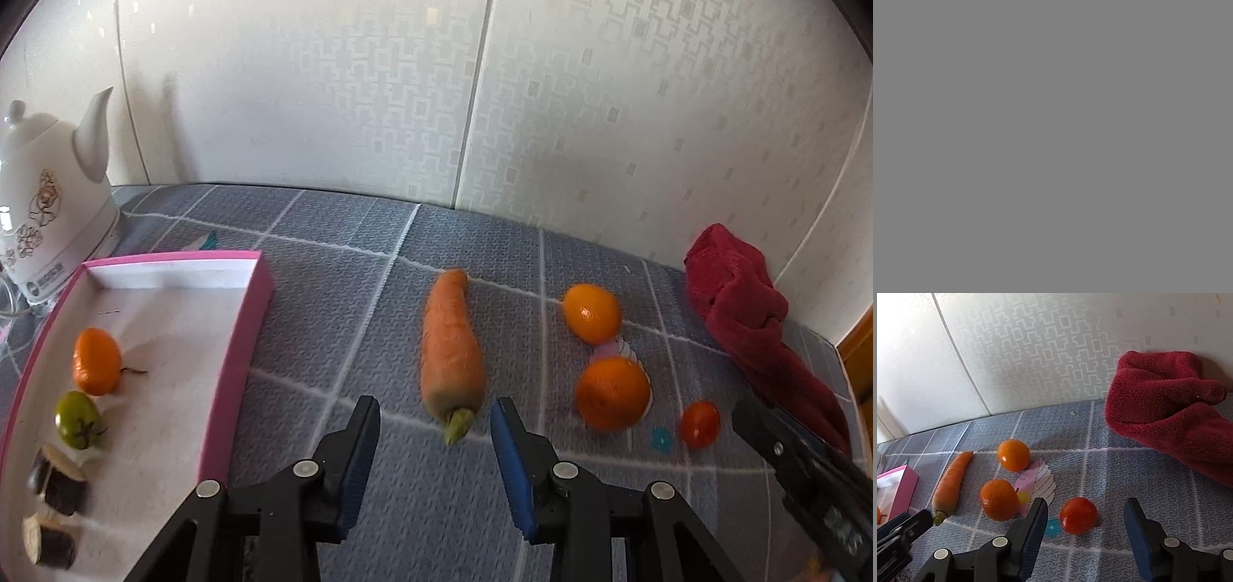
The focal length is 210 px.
Distance of the small patterned paper near [1039, 482] from camera < 4 inches? Return a boolean.
=> False
What's farther from the viewpoint: the spot at [1010, 299] or the spot at [1120, 388]? Answer in a sentence.
=> In this photo, of the spot at [1010, 299] and the spot at [1120, 388], the more distant one is the spot at [1010, 299].
What distance separates the red tomato near [1078, 515] from the camera in inches? Answer in a sentence.
=> The depth of the red tomato near [1078, 515] is 5.7 inches.
Which is at a greater distance from the camera, the spot at [1060, 383] or the spot at [1194, 420]? Answer in a sentence.
=> In this photo, of the spot at [1060, 383] and the spot at [1194, 420], the more distant one is the spot at [1060, 383].
i need the depth for the spot at [1123, 468]
Use inches. Answer in a sentence.
=> The z-distance from the camera to the spot at [1123, 468] is 7.3 inches.
